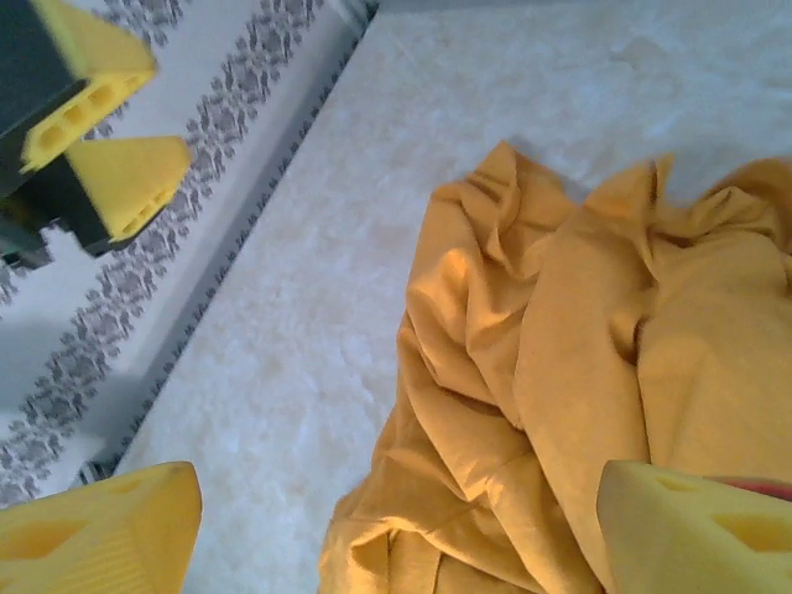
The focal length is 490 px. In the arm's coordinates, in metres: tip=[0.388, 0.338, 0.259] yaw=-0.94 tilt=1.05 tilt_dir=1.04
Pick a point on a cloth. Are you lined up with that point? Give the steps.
Cloth: at (614, 327)
Going straight down, the gripper lands at: (641, 525)
Offset right in the image ≈ 0.017 m, after correcting for the viewing angle (in raw pixels, the point is left of the landing spot)
Offset up in the image ≈ 0.096 m
Image right, in the arm's axes = (cos(yaw), sin(yaw)) = (cos(-0.94), sin(-0.94)) = (0.590, -0.808)
Image up, in the arm's axes = (-sin(yaw), cos(yaw)) = (0.808, 0.590)
Move = offset right × image right + offset up × image up = 0.017 × (0.590, -0.808) + 0.096 × (0.808, 0.590) = (0.088, 0.043) m
Goal = tip + move = (0.388, 0.338) + (0.088, 0.043) = (0.476, 0.381) m
Length of the move = √(0.088² + 0.043²) = 0.098 m
Lined up (within 0.02 m)? 0.098 ≥ 0.02, so no
